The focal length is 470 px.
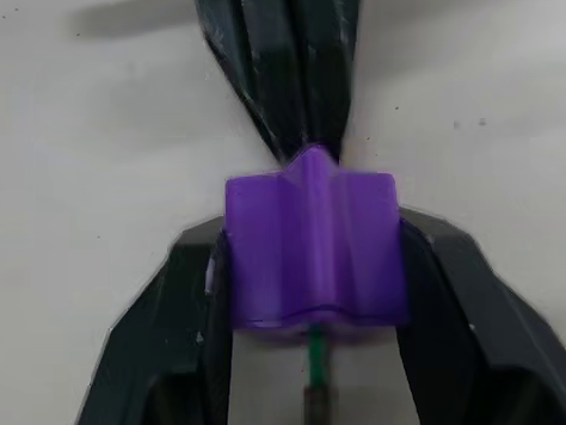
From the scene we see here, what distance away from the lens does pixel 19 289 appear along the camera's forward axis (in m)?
0.106

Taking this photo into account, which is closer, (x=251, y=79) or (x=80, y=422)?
(x=80, y=422)

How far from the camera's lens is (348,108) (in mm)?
90

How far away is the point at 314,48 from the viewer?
0.290 ft

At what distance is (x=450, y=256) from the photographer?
0.072 metres

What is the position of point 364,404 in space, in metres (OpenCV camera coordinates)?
(0.015, 0.036, 0.090)

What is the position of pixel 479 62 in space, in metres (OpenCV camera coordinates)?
(0.050, -0.039, 0.120)

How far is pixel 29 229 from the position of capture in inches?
4.39

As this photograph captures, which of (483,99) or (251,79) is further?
(483,99)

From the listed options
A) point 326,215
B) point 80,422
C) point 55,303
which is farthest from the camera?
point 55,303

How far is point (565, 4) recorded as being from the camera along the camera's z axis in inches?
4.99

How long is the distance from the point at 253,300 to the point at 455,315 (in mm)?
32

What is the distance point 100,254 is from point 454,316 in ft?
0.257

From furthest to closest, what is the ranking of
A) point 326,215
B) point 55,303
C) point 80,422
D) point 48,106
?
point 48,106 > point 55,303 > point 326,215 > point 80,422

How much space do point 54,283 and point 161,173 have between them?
35 mm

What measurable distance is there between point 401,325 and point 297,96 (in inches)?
1.76

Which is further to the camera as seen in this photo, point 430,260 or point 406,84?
point 406,84

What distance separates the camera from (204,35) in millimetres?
91

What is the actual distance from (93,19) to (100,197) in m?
0.063

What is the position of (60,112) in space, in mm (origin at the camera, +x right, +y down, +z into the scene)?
(-62, -28, 125)

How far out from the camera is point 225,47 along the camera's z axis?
0.088 metres

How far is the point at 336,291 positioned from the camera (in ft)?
0.236

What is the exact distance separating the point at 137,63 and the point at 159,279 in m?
0.082
